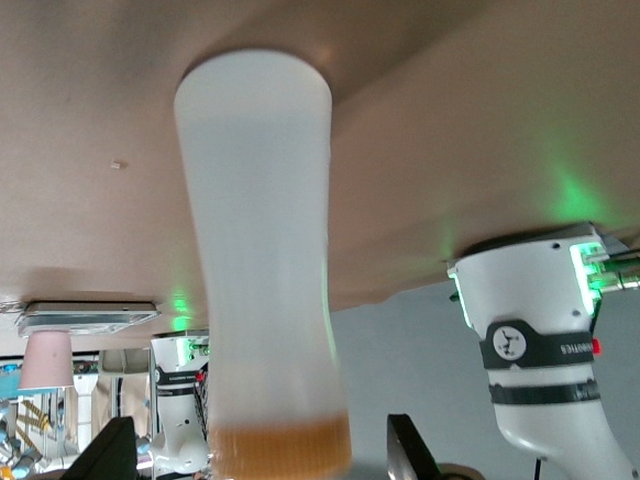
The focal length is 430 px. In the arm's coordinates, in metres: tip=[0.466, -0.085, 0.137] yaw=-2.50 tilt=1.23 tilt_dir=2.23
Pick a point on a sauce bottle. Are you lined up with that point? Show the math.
Sauce bottle: at (260, 264)
Where the gripper would land, going straight down: (244, 99)
Error right in the image ≈ 0.004 m
Error up in the image ≈ 0.023 m (as if seen from straight overhead; perspective puts the point's pixel below the landing spot)
Image right, in the arm's axes = (cos(yaw), sin(yaw)) = (cos(-2.50), sin(-2.50)) = (-0.801, -0.598)
Image up, in the arm's axes = (-sin(yaw), cos(yaw)) = (0.598, -0.801)
Move = error right × image right + error up × image up = 0.004 × (-0.801, -0.598) + 0.023 × (0.598, -0.801) = (0.011, -0.021) m
Goal = tip + move = (0.466, -0.085) + (0.011, -0.021) = (0.477, -0.106) m
Length of the move = √(0.011² + (-0.021)²) = 0.024 m
Lined up (within 0.02 m)? 0.024 ≥ 0.02, so no
